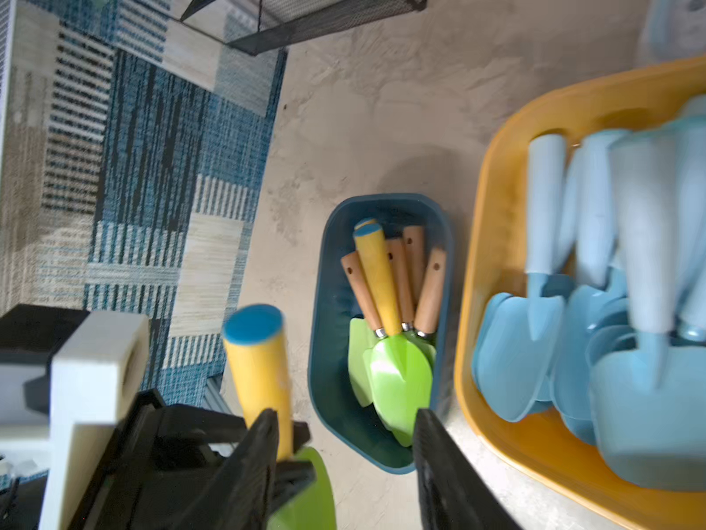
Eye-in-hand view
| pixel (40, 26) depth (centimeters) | 38.1 |
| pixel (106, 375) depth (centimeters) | 9.8 |
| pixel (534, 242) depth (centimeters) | 23.1 |
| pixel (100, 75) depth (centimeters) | 43.4 |
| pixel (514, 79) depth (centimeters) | 28.8 |
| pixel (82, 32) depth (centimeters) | 41.0 |
